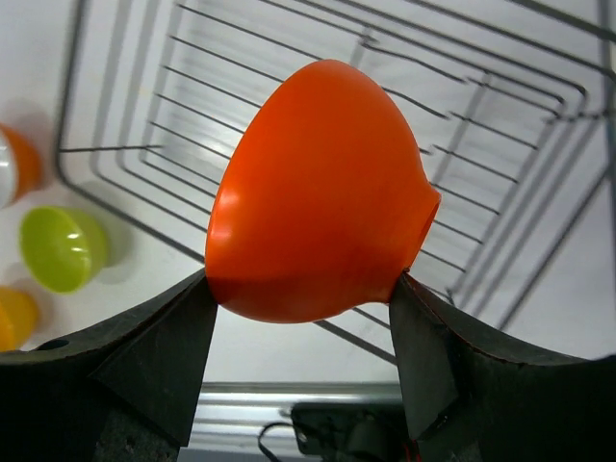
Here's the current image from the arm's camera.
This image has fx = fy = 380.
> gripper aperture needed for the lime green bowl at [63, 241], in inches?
4.4 in.
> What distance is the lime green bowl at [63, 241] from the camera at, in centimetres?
48.7 cm.
